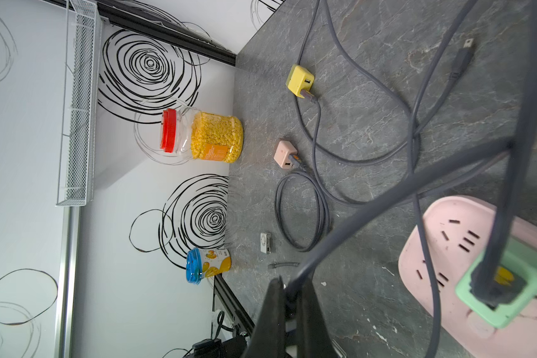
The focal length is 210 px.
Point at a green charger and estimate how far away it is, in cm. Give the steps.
Location: (523, 273)
Edge pixels: (476, 313), (530, 246)
Size in the image = sqrt((530 - 476)**2 + (313 - 246)**2) = 86 px
True size ~ 4.6 cm
Depth = focal length * true size / size in the image = 210 * 4.6 / 86 = 11.2 cm
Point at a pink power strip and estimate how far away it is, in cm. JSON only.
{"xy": [458, 217], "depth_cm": 16.9}
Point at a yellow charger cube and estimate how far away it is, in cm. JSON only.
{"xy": [300, 80], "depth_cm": 36.7}
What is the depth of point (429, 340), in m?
0.21
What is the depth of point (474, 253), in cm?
16.0
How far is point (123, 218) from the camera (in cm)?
61.3
